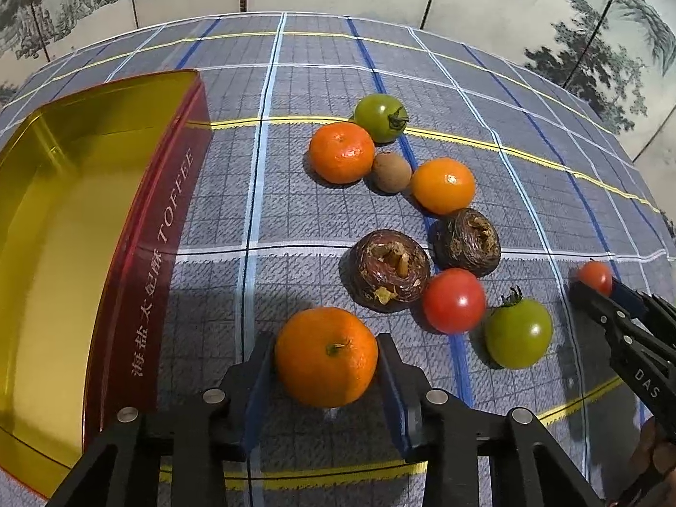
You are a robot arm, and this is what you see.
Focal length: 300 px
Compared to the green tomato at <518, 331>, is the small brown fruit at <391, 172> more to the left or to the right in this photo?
Left.
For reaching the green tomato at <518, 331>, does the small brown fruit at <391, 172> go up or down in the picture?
Down.
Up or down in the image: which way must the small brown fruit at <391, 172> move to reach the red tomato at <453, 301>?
Down.
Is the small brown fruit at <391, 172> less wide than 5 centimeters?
Yep.
